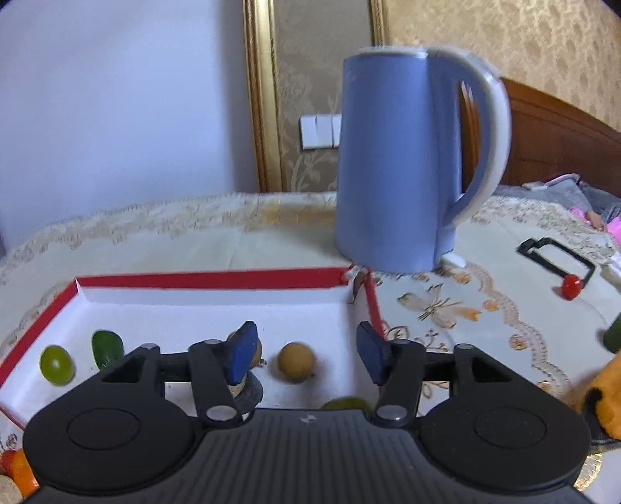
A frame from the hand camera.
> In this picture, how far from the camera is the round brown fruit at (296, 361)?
In this image, the depth of the round brown fruit at (296, 361) is roughly 17.7 cm.
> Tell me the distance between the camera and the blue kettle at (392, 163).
The camera sees the blue kettle at (392, 163) at a depth of 25.1 cm.
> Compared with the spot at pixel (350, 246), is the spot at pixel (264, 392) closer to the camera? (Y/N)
Y.
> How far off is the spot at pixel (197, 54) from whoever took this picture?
In camera coordinates, the spot at pixel (197, 54) has a depth of 65.9 cm.
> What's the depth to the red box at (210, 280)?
The red box at (210, 280) lies at roughly 25.2 cm from the camera.
